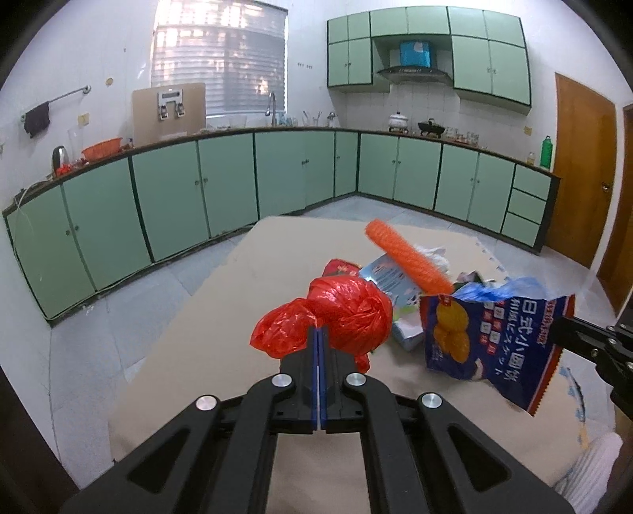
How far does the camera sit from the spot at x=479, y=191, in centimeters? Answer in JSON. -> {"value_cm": 174.6}
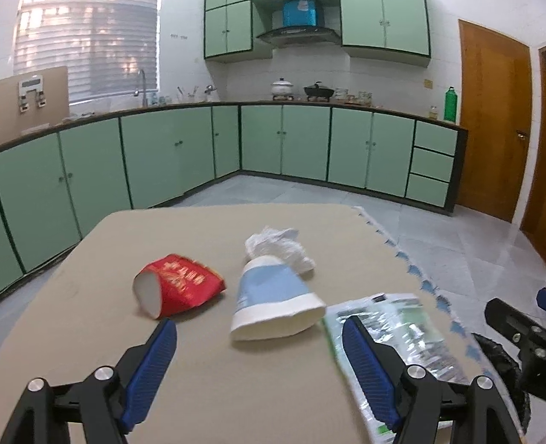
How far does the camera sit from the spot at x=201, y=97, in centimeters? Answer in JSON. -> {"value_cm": 259.3}
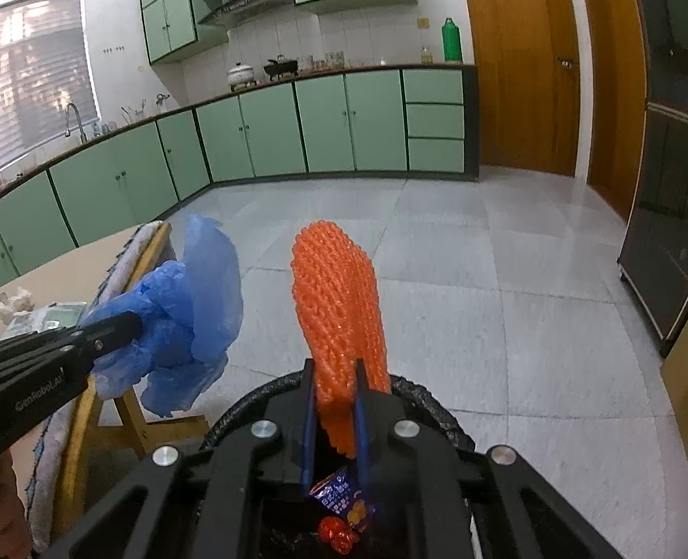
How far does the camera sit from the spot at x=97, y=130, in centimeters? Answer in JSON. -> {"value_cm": 170.1}
